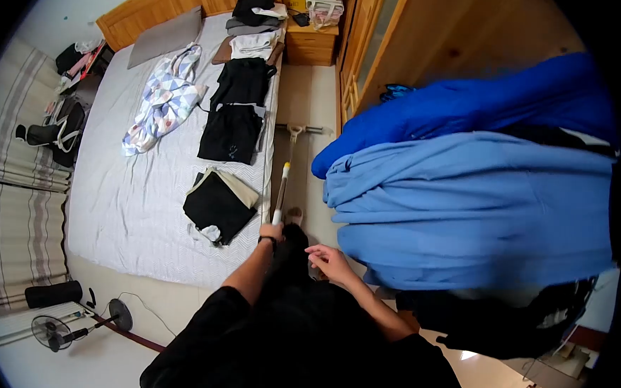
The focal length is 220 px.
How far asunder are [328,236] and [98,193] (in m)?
1.68

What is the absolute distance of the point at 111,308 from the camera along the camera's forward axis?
1.24 metres

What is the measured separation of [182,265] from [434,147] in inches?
46.82

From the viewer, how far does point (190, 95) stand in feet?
3.46

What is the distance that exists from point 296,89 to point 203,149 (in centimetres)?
137.1

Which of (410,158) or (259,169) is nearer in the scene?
(410,158)

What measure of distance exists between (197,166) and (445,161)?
109.8 cm

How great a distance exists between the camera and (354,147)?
637 mm

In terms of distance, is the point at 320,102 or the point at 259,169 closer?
the point at 259,169

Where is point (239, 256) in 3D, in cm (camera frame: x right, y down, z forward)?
(-34.0, 29.5, 96.7)

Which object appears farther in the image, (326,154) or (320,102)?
(320,102)

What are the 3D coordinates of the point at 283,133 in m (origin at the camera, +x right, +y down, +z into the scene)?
(-0.180, -0.417, 1.457)

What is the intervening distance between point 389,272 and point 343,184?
31.0 cm

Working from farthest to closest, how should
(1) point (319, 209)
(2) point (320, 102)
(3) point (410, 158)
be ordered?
(2) point (320, 102)
(1) point (319, 209)
(3) point (410, 158)

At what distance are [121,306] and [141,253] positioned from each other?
1116 mm

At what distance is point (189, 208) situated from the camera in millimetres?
961

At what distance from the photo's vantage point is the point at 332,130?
1.57 m

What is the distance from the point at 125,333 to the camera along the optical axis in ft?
3.81

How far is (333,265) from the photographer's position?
535mm

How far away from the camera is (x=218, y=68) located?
1.14 metres

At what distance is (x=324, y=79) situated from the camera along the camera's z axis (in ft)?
5.74

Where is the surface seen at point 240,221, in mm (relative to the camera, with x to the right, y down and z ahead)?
(-328, 124, 975)

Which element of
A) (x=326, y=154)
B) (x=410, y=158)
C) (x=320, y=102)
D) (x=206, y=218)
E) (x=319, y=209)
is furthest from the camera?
(x=320, y=102)
